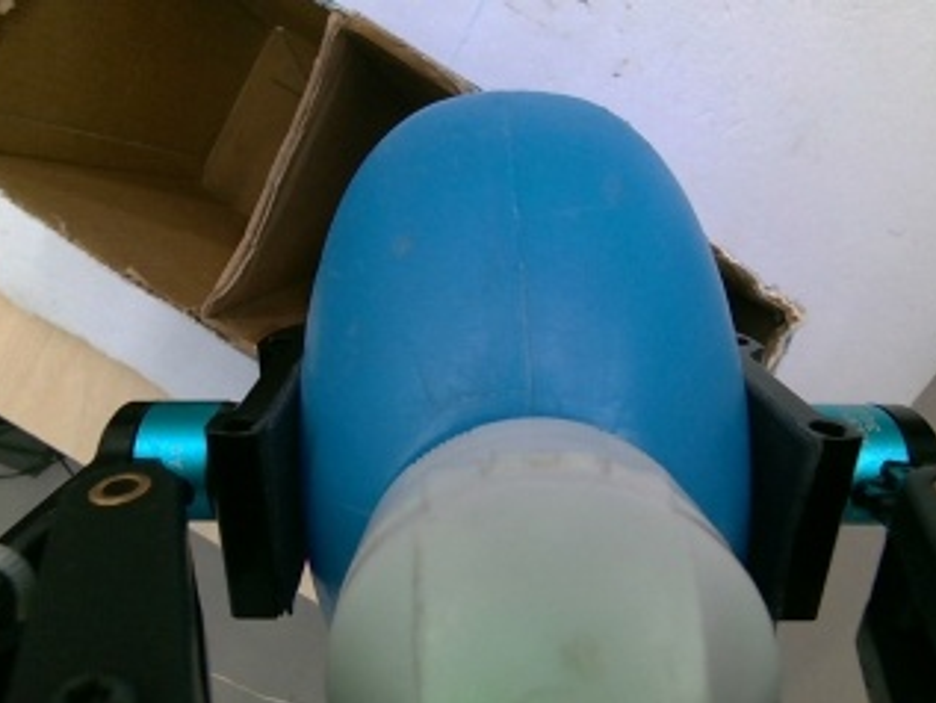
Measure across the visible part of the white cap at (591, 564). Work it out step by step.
Physical size ≈ 3.4 cm
Edges: (352, 564), (736, 564)
Size in pixels = 736 - 352 = 384 px
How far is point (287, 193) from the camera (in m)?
0.193
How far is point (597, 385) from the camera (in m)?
0.077
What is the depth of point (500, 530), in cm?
5.5
